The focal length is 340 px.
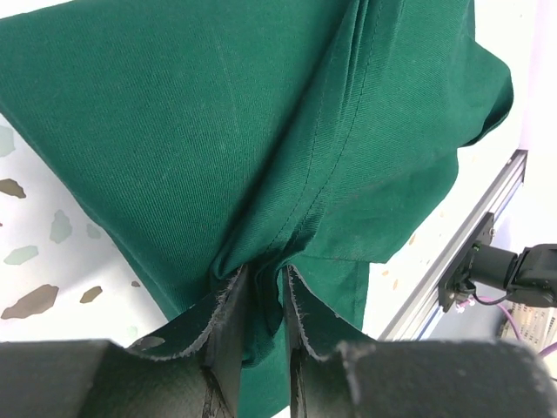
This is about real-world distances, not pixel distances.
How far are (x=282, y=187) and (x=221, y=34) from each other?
0.192 ft

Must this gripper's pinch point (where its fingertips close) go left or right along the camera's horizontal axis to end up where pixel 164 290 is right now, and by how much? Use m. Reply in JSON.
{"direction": "left", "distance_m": 0.039}

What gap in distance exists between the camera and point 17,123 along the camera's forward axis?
9.6 cm

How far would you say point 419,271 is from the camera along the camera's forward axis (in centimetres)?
44.6

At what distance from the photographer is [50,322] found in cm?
15.1

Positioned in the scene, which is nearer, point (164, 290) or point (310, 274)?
point (164, 290)

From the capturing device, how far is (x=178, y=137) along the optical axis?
0.371 feet

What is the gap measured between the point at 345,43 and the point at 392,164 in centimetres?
6.6

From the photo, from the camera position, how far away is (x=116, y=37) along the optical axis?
102 millimetres

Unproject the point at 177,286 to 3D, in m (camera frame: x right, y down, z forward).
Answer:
(-0.042, 0.029, 0.133)

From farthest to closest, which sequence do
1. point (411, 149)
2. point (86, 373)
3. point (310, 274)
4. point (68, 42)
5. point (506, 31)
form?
point (506, 31), point (310, 274), point (411, 149), point (68, 42), point (86, 373)

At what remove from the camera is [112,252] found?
0.163m

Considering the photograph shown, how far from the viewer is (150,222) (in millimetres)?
114

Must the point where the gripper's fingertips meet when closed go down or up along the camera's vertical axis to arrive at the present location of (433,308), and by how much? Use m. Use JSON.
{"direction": "down", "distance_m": 0.124}

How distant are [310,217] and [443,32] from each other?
12.7cm

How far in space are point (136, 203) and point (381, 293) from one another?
0.328 metres

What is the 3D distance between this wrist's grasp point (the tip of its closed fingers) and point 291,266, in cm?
1.4

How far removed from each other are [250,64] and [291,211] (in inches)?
2.28

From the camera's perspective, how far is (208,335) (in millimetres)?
76

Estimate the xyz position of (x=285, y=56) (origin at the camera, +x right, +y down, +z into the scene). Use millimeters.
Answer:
(0, -61, 133)

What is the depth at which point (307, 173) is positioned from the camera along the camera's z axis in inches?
5.33

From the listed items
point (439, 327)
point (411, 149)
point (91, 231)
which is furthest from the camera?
point (439, 327)

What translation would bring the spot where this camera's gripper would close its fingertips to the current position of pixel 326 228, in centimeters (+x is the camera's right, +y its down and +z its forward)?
(3.3, -1.5, 5.1)

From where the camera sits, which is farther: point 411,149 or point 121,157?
point 411,149

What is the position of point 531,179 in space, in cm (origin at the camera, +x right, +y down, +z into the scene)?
(52.8, -6.8, 71.7)

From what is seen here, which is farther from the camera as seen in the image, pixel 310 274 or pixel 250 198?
pixel 310 274

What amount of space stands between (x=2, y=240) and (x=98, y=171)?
6.7 centimetres
